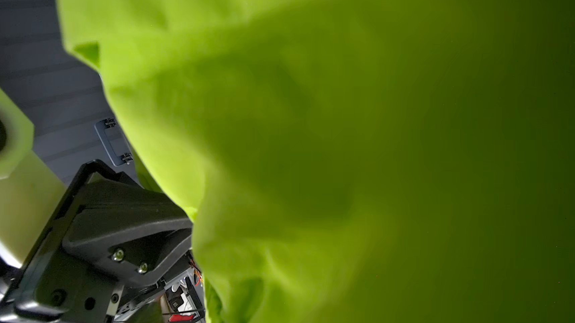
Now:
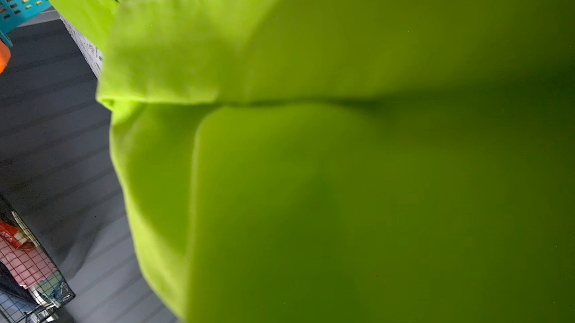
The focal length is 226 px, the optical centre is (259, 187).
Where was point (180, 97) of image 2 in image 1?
moved
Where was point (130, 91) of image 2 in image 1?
moved
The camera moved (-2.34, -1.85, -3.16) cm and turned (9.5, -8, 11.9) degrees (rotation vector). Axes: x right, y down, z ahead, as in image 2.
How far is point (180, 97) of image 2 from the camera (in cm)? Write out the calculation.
In image 1: it moved, so can't triangulate
Depth ≈ 6.6 cm
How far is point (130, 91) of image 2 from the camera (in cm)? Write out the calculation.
In image 1: it moved, so can't triangulate
Depth ≈ 7.0 cm
